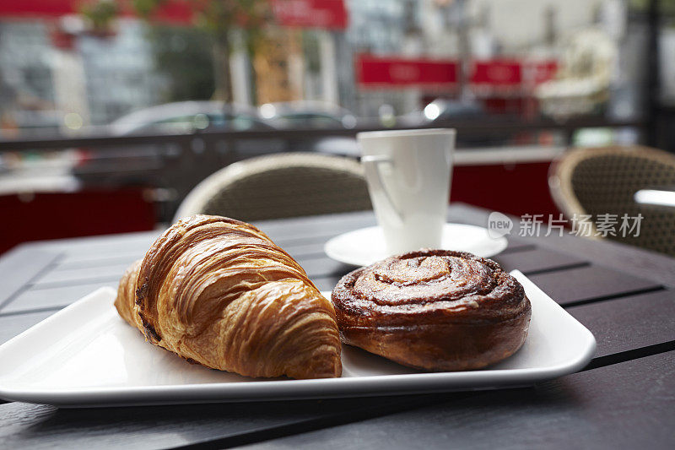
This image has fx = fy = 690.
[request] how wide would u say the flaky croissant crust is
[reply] 7.5cm
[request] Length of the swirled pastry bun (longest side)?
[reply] 10.2cm
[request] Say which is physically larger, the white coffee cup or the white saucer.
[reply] the white saucer
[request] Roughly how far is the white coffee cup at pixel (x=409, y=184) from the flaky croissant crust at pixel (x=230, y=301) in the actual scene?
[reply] 24.8cm
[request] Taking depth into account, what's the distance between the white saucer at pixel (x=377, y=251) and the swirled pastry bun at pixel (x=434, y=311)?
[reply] 24.2cm
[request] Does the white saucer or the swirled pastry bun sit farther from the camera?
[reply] the white saucer
